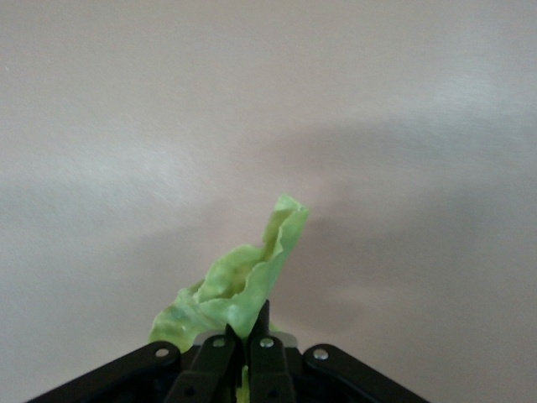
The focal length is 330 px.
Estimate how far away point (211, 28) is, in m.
0.209
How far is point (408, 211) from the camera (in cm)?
22.4
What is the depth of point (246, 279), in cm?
13.8
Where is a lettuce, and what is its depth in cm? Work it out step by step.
Location: (232, 294)
Endpoints: (216, 261), (260, 309)
Span in the image = √((260 - 216)² + (309 - 261)²) = 65 px
Physical span ≈ 2.8 cm
Depth = focal length · physical span / span in the image = 330 · 2.8 / 65 = 14.2 cm
